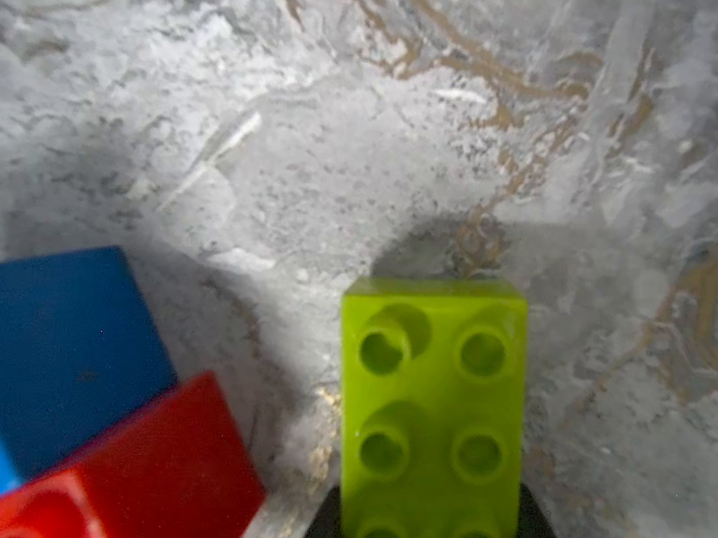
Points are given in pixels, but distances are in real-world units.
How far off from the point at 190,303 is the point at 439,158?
0.06m

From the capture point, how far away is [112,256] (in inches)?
4.13

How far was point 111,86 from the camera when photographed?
0.10 m

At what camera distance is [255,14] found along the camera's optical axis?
0.312 feet

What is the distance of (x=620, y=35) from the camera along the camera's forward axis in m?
0.08

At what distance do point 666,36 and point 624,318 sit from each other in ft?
0.18

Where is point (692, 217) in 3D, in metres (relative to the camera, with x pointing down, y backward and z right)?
(-0.010, -0.081, 0.069)

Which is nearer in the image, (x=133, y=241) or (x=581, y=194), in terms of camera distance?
(x=581, y=194)

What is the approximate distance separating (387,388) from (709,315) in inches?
2.77

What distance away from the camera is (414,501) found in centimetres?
7.5

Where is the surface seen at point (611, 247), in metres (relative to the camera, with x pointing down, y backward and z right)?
(-0.004, -0.085, 0.053)

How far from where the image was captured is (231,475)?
0.10 metres

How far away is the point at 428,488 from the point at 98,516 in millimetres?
49

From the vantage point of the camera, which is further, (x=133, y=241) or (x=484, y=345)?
(x=133, y=241)

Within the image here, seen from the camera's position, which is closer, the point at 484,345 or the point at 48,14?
the point at 484,345

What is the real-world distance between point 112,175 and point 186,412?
5.1 centimetres

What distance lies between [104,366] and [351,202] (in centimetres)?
5.5

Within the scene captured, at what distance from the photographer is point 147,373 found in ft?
0.33

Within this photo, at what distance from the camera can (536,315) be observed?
91 mm

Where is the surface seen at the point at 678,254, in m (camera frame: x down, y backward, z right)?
(-0.003, -0.082, 0.067)

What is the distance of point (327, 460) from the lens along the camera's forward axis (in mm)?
105
